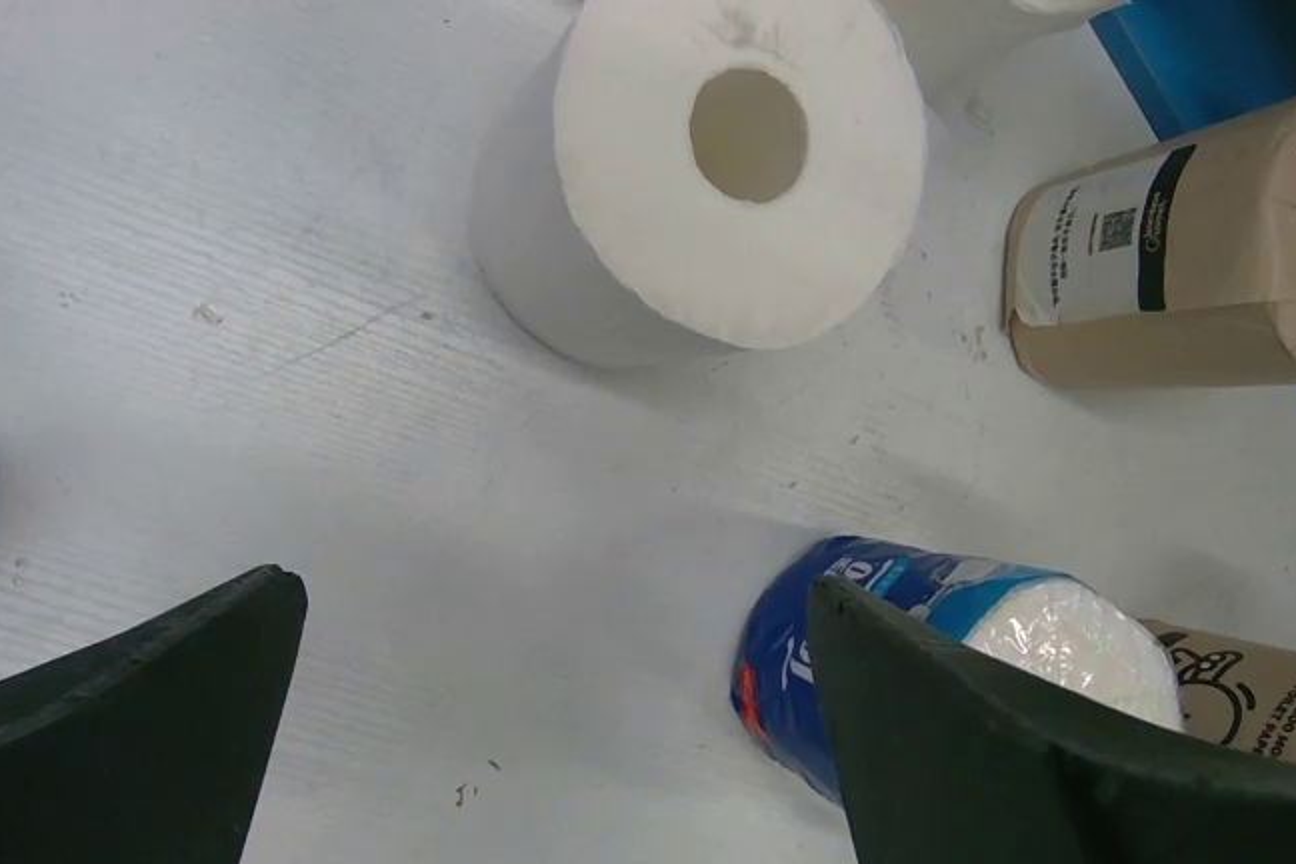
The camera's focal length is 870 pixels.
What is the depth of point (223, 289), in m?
0.284
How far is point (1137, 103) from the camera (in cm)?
39.4
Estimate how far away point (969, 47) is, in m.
0.277
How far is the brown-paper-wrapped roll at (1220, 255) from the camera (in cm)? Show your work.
Real size: about 9.0 cm
Endpoints: (1216, 126), (1224, 384)
Apparent size = sqrt((1224 - 1216)^2 + (384 - 126)^2) = 258 px
Depth = focal length * real size / apparent size = 870 * 9.0 / 258 = 30.3 cm
